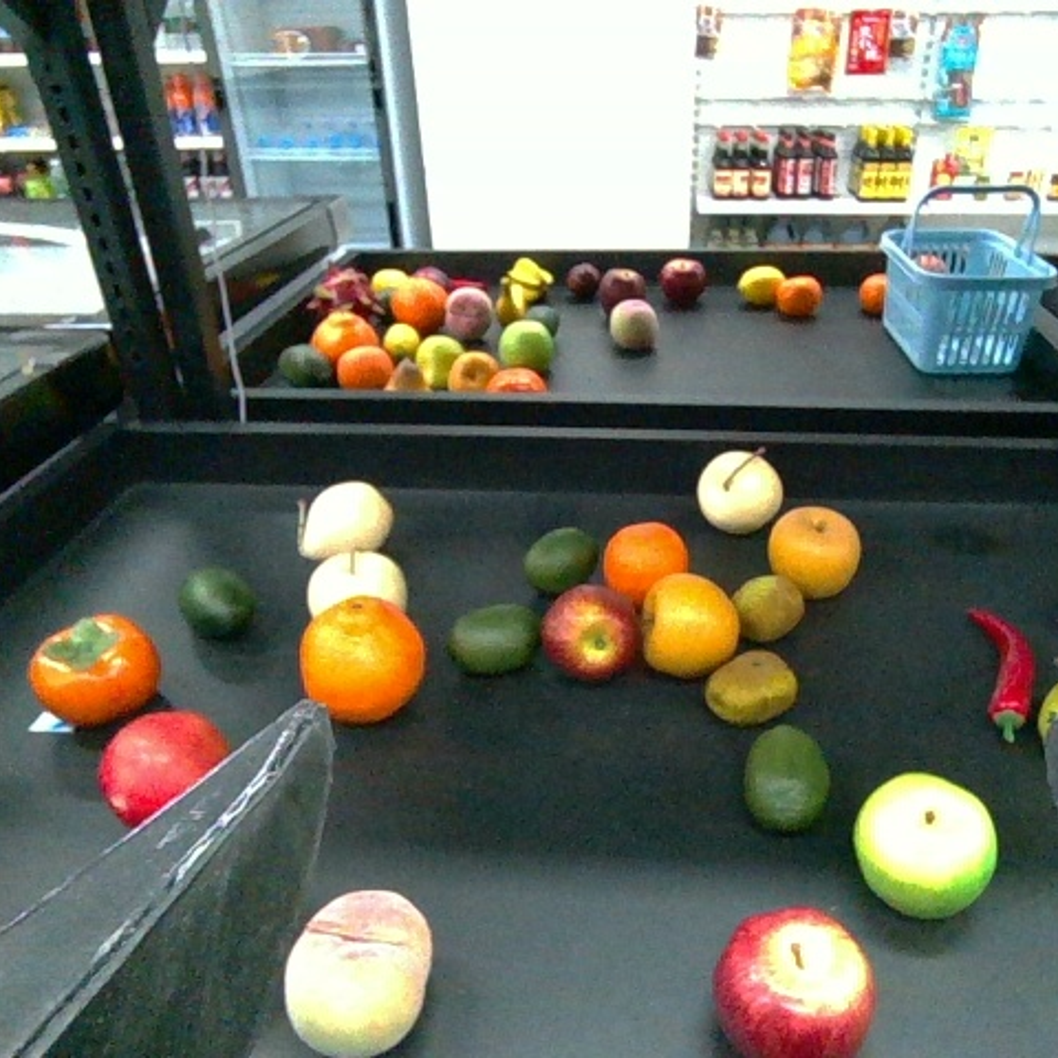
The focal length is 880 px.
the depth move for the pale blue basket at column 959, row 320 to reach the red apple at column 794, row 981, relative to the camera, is closer
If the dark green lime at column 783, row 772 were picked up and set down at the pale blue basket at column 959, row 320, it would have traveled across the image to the right.
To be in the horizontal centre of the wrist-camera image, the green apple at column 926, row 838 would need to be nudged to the left.
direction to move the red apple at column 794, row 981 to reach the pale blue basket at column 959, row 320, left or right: right
